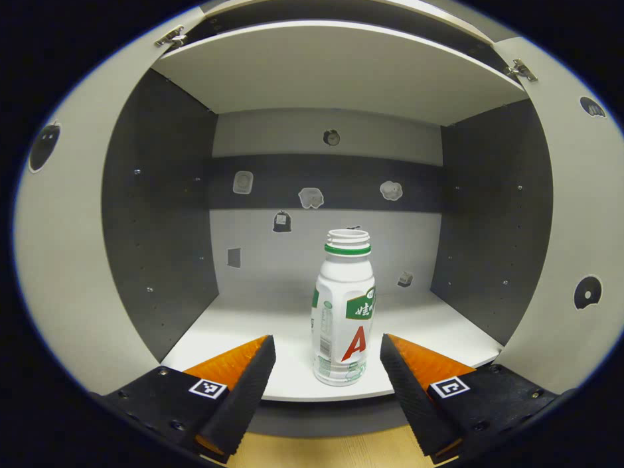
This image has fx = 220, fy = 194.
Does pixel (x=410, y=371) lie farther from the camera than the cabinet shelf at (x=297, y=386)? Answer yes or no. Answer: no
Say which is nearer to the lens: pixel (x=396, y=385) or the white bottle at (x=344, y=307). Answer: pixel (x=396, y=385)
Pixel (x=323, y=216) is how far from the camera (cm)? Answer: 40.9 centimetres
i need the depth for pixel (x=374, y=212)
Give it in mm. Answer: 409 millimetres
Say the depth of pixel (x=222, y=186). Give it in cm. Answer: 38.8 centimetres
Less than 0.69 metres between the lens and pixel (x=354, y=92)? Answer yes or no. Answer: yes
